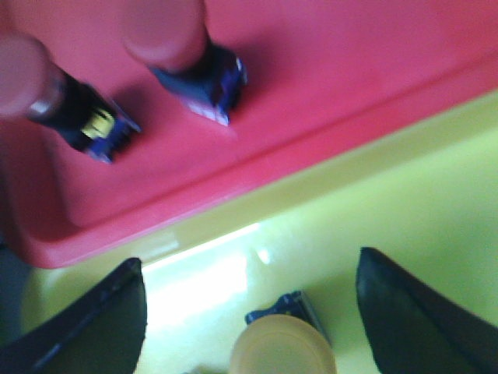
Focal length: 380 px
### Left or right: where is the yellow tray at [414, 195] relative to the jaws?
Right

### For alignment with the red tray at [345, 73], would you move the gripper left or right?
Right

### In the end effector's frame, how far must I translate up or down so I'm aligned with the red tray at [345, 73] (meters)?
Up by 0.049 m

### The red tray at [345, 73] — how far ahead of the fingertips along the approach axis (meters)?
About 0.134 m

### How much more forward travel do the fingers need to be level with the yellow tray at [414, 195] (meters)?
About 0.095 m

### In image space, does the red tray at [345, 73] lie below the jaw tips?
No

